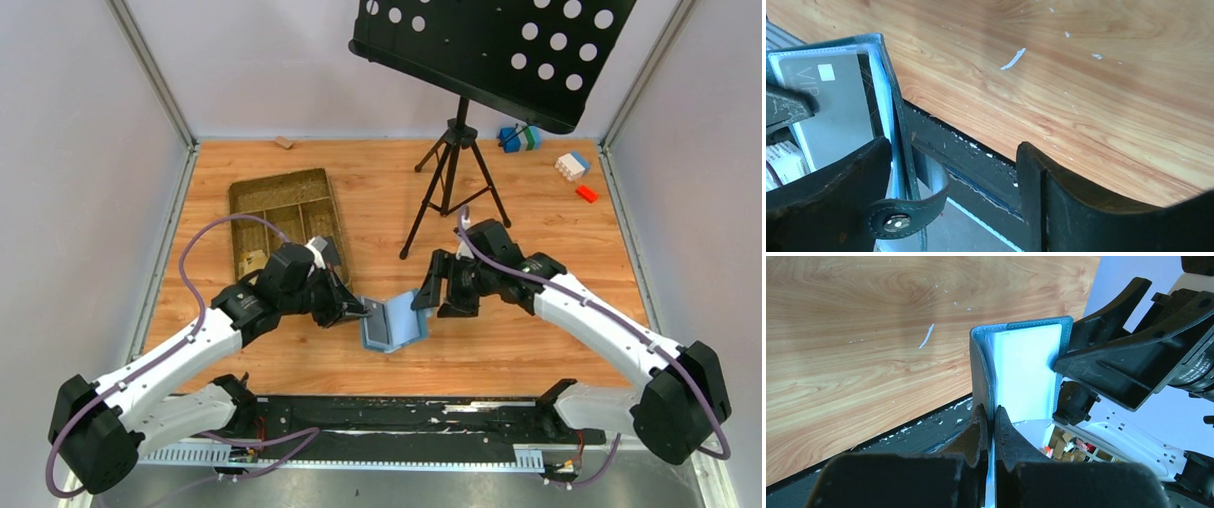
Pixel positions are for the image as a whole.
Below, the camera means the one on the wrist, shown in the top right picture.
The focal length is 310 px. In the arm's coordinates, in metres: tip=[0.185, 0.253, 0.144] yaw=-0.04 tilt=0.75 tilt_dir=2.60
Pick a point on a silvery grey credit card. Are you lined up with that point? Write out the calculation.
Silvery grey credit card: at (835, 108)
Where the gripper would land if lowered straight down: (1066, 61)
Offset right in the image: about -0.093 m
Offset up in the image: about -0.011 m
Image right, in the arm's axes = (cos(yaw), sin(yaw)) = (cos(-0.04), sin(-0.04)) = (0.999, -0.040)
Image up, in the arm's axes = (-sin(yaw), cos(yaw)) = (0.040, 0.999)
Move = offset right * image right + offset up * image up = -0.093 * (0.999, -0.040) + (-0.011) * (0.040, 0.999) = (-0.093, -0.007) m
Target = tip + move = (0.185, 0.253) + (-0.093, -0.007) = (0.092, 0.246) m
Distance to move = sqrt((-0.093)^2 + (-0.007)^2) = 0.093 m
Lined up (within 0.02 m)? 0.093 >= 0.02, so no
